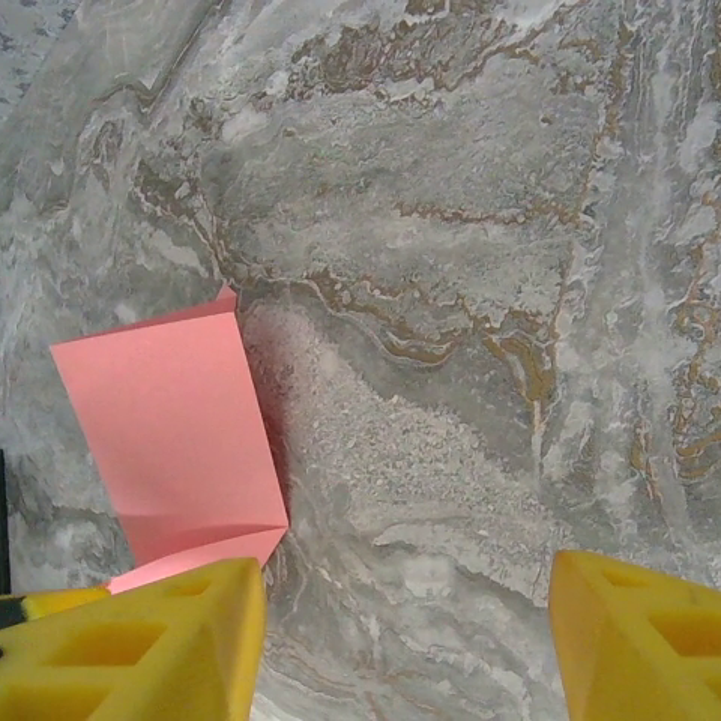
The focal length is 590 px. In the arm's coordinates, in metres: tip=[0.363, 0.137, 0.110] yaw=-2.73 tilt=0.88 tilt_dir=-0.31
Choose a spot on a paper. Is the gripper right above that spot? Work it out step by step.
Paper: pixel (161, 389)
Spot straight below the gripper: (634, 507)
Error right in the picture ≈ -0.184 m
Error up in the picture ≈ 0.040 m
Picture right, in the arm's axes = (cos(yaw), sin(yaw)) = (cos(-2.73), sin(-2.73)) = (-0.916, -0.400)
Picture up, in the arm's axes = (-sin(yaw), cos(yaw)) = (0.400, -0.916)
Move = error right × picture right + error up × picture up = -0.184 × (-0.916, -0.400) + 0.040 × (0.400, -0.916) = (0.185, 0.037) m
Target = tip + move = (0.363, 0.137) + (0.185, 0.037) = (0.548, 0.174) m
Distance to move = √(0.185² + 0.037²) = 0.189 m
Lined up (within 0.02 m)? 0.189 ≥ 0.02, so no
